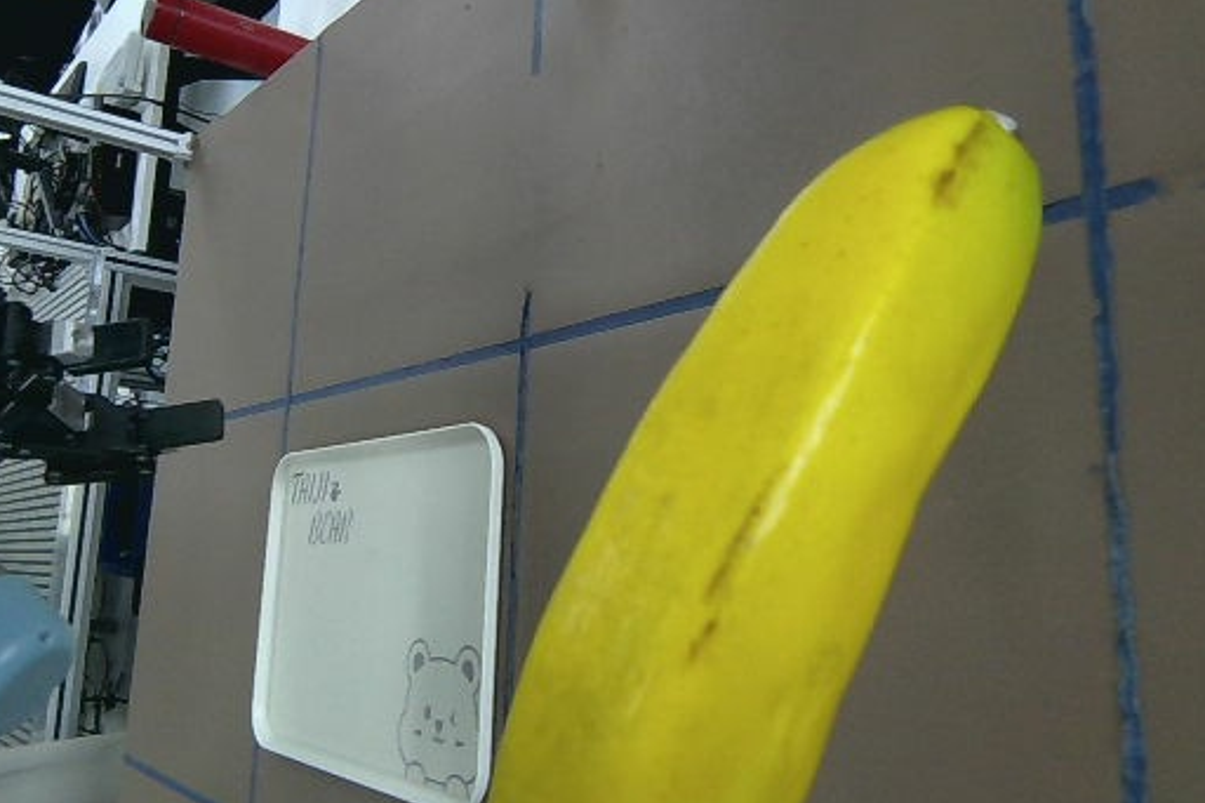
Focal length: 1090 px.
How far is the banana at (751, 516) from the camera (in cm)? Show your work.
Physical size ≈ 3.3 cm
Edges: (619, 459), (891, 577)
Apparent size = sqrt((891 - 619)^2 + (577 - 459)^2) = 296 px
Distance = focal length * physical size / apparent size = 1090 * 3.3 / 296 = 12.2 cm
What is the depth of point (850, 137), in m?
0.56
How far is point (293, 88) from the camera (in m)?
1.22
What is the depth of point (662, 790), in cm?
11.0
